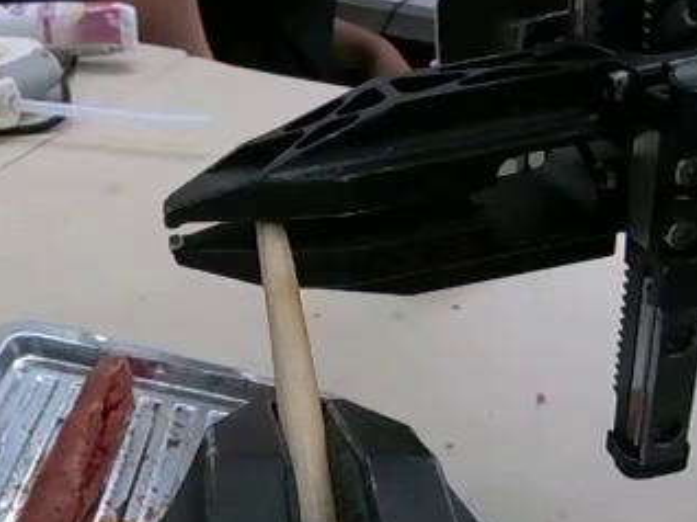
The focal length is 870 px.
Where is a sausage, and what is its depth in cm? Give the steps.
Position in the image: (66, 490)
Endpoints: (47, 458), (102, 486)
Apparent size = √((102 − 47)² + (486 − 458)²) = 62 px
True size ≈ 1.8 cm
Distance = focal length × true size / apparent size = 870 × 1.8 / 62 = 25.3 cm
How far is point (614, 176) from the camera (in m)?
0.13
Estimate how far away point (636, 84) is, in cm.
12.2
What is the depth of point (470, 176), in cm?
12.8
